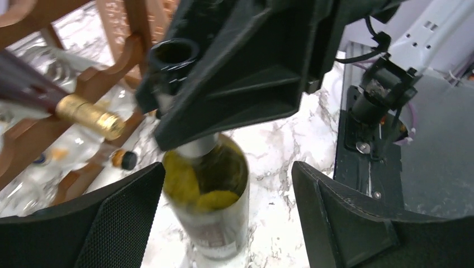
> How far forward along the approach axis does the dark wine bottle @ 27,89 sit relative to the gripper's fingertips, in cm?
Something like 12.5 centimeters.
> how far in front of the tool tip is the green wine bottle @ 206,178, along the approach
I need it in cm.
Something like 0.5 centimeters.
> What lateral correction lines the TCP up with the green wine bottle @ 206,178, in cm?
Just about 1.6 centimeters to the left.
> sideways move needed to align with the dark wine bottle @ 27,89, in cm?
21.9 centimeters to the left or so.
